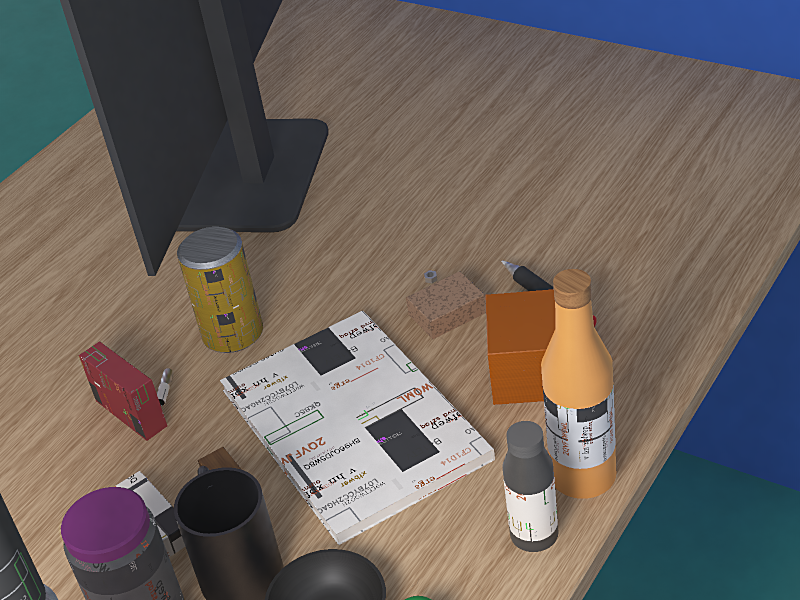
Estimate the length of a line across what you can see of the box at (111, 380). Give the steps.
Real span ≈ 10.9 cm
Edges: (79, 355), (166, 424)
Span in pixels = √((166 - 79)² + (424 - 355)²) = 111 px
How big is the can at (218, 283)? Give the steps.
Real span ≈ 13.3 cm
Edges: (203, 228), (237, 350)
Span in pixels = √((237 - 203)² + (350 - 228)²) = 127 px
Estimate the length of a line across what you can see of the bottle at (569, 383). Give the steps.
Real span ≈ 5.7 cm
Edges: (543, 385), (612, 382)
Span in pixels = √((612 - 543)² + (385 - 382)²) = 69 px
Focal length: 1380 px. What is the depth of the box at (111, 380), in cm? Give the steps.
Distance from the camera = focal length · real span / span in pixels = 1380 · 10.9 / 111 = 135.5 cm
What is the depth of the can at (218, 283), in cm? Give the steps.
Distance from the camera = focal length · real span / span in pixels = 1380 · 13.3 / 127 = 144.5 cm
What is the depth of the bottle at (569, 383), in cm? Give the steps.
Distance from the camera = focal length · real span / span in pixels = 1380 · 5.7 / 69 = 114.0 cm
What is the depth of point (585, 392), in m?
1.147
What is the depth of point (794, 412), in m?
2.044
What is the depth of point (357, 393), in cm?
134.9
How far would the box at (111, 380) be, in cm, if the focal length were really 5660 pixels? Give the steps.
Distance from the camera = focal length · real span / span in pixels = 5660 · 10.9 / 111 = 555.8 cm
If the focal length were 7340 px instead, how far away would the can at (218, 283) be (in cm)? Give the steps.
Distance from the camera = focal length · real span / span in pixels = 7340 · 13.3 / 127 = 768.7 cm
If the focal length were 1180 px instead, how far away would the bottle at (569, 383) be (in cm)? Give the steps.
Distance from the camera = focal length · real span / span in pixels = 1180 · 5.7 / 69 = 97.5 cm
